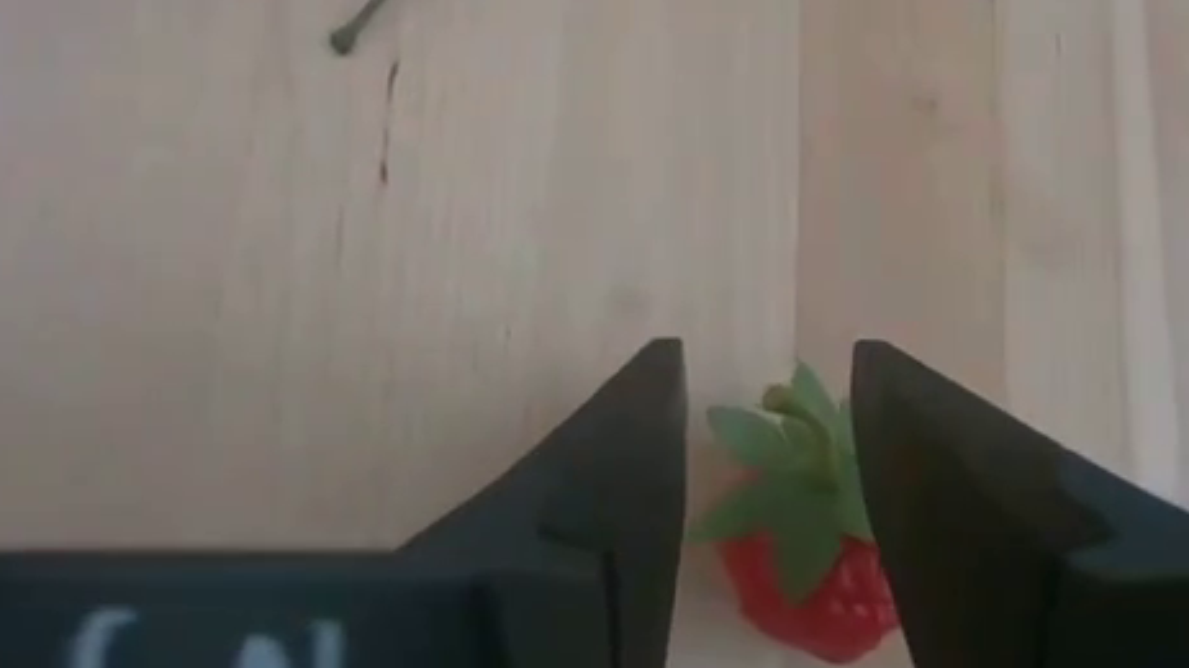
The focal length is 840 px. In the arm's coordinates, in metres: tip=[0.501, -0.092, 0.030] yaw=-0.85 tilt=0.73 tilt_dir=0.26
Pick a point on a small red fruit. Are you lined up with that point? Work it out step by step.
Small red fruit: pixel (802, 561)
Going straight down, the gripper lands at: (660, 411)
Gap right in the picture ≈ 0.016 m
Gap up in the picture ≈ -0.022 m
Picture right, in the arm's axes = (cos(yaw), sin(yaw)) = (cos(-0.85), sin(-0.85)) = (0.660, -0.751)
Picture up, in the arm's axes = (-sin(yaw), cos(yaw)) = (0.751, 0.660)
Move = gap right × picture right + gap up × picture up = 0.016 × (0.660, -0.751) + (-0.022) × (0.751, 0.660) = (-0.006, -0.027) m
New position = tip + move = (0.501, -0.092) + (-0.006, -0.027) = (0.495, -0.119) m
Distance to move = √((-0.006)² + (-0.027)²) = 0.028 m
Lined up (within 0.02 m)? 0.028 ≥ 0.02, so no
